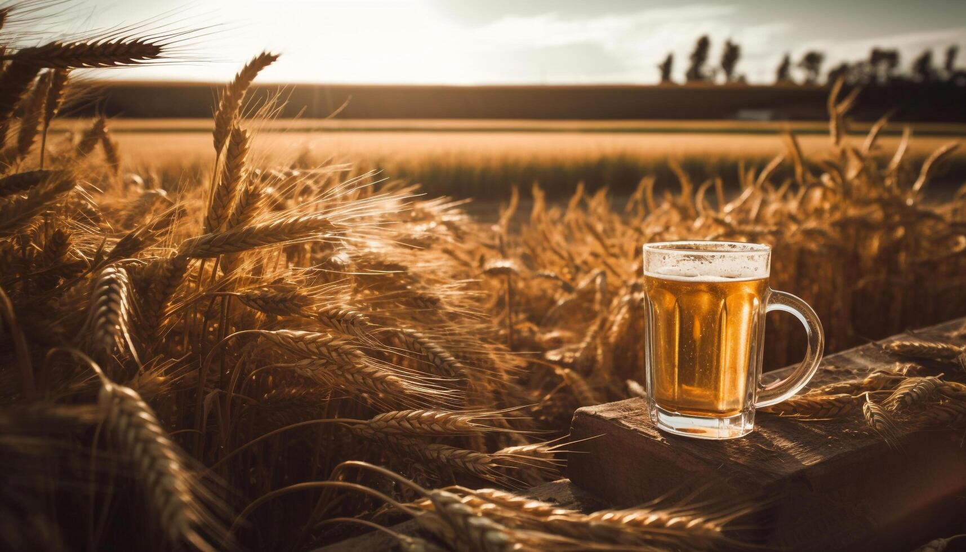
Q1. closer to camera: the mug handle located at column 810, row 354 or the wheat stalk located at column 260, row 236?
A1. wheat stalk

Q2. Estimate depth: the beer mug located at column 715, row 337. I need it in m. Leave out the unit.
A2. 0.54

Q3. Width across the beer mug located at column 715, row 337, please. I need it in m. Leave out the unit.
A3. 0.12

